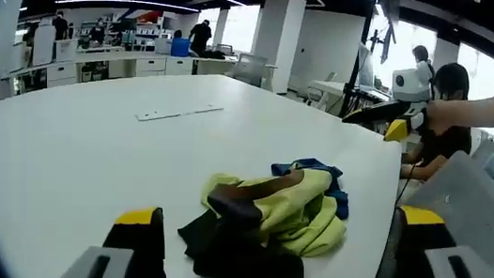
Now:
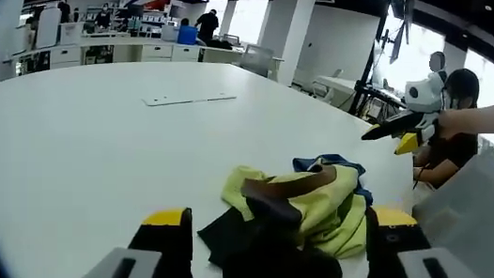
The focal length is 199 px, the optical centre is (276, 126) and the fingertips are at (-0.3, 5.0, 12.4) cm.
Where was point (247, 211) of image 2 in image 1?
[216, 212]
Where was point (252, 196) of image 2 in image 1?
[217, 199]
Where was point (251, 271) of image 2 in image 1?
[217, 263]
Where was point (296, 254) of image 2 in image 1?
[259, 251]
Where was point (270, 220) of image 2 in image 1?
[228, 219]
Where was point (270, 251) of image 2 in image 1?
[233, 246]
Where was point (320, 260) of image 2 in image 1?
[283, 258]
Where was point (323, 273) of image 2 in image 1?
[286, 271]
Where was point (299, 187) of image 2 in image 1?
[263, 190]
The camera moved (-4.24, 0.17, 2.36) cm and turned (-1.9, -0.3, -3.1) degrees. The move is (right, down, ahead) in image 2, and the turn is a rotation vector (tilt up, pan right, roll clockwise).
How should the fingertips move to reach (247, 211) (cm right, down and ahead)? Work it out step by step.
Same point in image 1: (216, 212)
Lens distortion: too large to triangulate
Depth by eye ~ 21.3 cm
Right of the camera ~ -3.4 cm
Down from the camera ~ 9.8 cm
Offset = (right, down, depth) - fingertips = (-3.4, 9.8, 21.3) - (-0.3, 5.0, 12.4) = (-3.1, 4.8, 8.9) cm
Between the fingers? no
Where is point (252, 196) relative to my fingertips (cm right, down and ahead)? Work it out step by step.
Same point in image 1: (217, 199)
Lens distortion: too large to triangulate
Depth by eye ~ 16.3 cm
Right of the camera ~ -2.1 cm
Down from the camera ~ 6.0 cm
Offset = (right, down, depth) - fingertips = (-2.1, 6.0, 16.3) - (-0.3, 5.0, 12.4) = (-1.8, 1.0, 3.9) cm
Between the fingers? no
